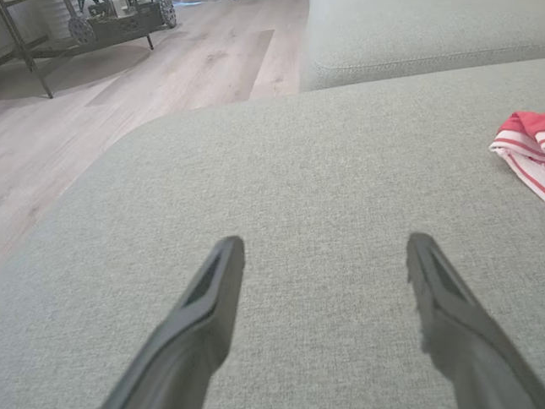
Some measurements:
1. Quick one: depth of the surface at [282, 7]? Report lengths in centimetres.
276.6 cm
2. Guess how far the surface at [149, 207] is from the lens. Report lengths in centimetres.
35.6 cm
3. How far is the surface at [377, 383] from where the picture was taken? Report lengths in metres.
0.199 m
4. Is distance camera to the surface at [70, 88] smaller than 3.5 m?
yes
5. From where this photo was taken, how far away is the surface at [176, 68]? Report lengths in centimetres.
198.8 cm
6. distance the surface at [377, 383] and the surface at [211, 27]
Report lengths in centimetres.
272.0 cm
